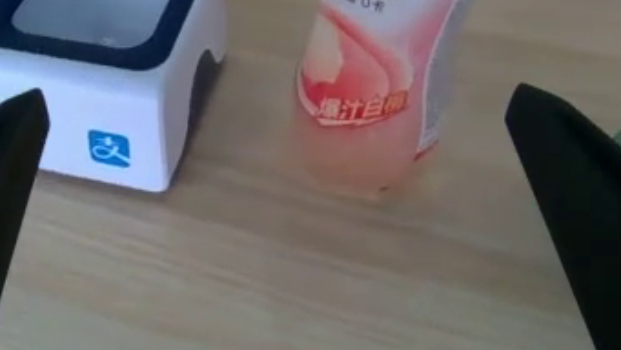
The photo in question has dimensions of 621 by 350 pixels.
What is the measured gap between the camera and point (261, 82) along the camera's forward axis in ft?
1.07

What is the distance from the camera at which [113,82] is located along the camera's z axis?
0.753 feet

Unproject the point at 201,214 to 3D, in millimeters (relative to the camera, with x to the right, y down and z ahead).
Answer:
(-50, 18, 267)

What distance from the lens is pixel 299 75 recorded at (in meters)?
0.25

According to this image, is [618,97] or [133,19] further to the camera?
[618,97]

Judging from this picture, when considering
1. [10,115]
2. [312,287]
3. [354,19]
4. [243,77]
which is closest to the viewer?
[10,115]

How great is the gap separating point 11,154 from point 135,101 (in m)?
0.14

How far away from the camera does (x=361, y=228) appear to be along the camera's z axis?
0.894 ft

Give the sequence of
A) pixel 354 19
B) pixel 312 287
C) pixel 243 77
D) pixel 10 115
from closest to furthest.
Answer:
pixel 10 115
pixel 354 19
pixel 312 287
pixel 243 77

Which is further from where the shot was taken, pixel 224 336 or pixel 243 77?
pixel 243 77

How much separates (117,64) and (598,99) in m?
0.26

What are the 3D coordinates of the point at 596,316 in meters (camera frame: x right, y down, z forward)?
(0.045, 0.022, 0.103)

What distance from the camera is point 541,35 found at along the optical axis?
1.232 feet

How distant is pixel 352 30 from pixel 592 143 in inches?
4.73

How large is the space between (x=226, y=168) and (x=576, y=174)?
19.7cm

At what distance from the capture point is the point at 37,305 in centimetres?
23.2

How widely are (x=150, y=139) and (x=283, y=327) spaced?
0.301 feet

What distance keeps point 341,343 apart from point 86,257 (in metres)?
0.11

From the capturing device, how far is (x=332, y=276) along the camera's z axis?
10.09 inches

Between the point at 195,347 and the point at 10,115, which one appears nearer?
the point at 10,115

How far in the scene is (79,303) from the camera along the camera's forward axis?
235 millimetres

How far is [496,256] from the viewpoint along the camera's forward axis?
27.2 centimetres

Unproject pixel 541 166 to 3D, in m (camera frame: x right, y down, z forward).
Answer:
(0.042, -0.002, 0.117)
